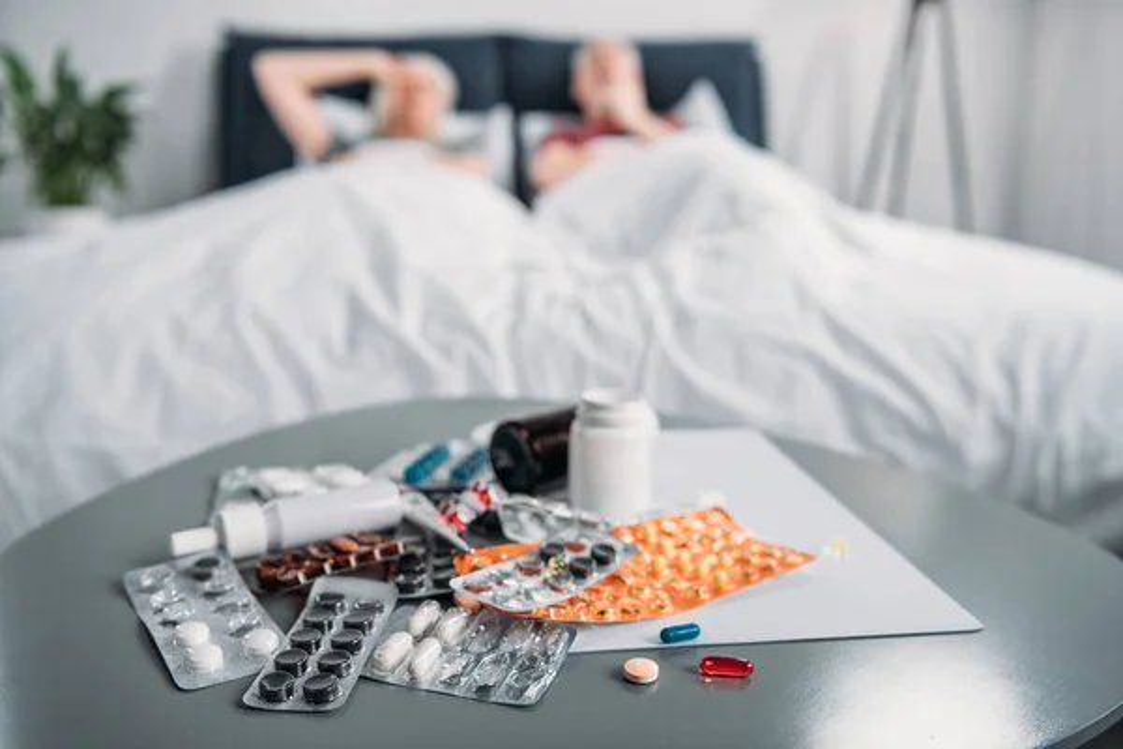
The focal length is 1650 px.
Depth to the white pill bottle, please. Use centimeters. 91.0 cm
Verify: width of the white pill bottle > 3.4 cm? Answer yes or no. Yes
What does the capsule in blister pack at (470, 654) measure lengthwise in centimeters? 8.7 cm
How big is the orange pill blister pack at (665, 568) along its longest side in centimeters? 17.8 cm
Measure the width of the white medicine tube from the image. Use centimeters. 2.5 cm
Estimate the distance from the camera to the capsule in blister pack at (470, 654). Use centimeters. 76.1 cm
